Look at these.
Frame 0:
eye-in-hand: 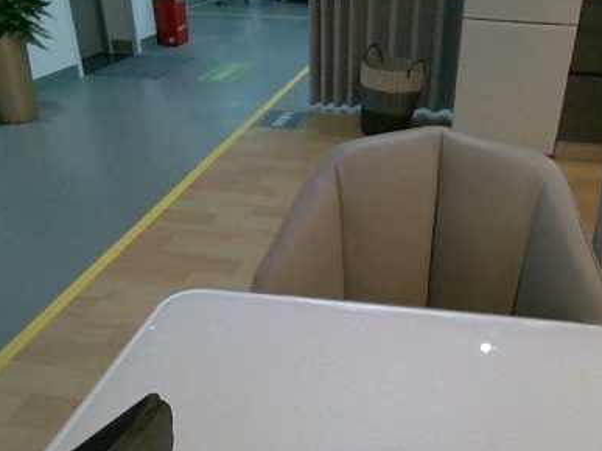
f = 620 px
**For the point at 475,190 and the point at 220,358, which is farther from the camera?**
point at 475,190

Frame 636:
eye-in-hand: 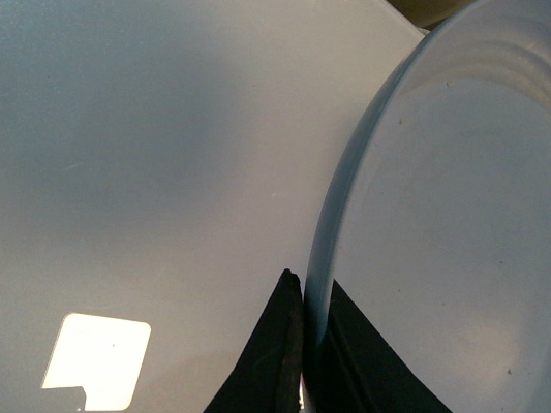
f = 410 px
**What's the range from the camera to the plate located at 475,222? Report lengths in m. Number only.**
0.147

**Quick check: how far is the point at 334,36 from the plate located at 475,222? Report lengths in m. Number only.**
0.390

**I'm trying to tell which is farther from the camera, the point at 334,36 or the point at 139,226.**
point at 334,36

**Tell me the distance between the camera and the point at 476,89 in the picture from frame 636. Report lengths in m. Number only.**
0.141

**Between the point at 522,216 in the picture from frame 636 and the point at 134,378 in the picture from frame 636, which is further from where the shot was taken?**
point at 134,378 in the picture from frame 636

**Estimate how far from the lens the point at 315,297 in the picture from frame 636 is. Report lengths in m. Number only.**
0.086

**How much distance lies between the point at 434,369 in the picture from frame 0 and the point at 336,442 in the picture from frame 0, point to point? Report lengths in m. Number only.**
0.168

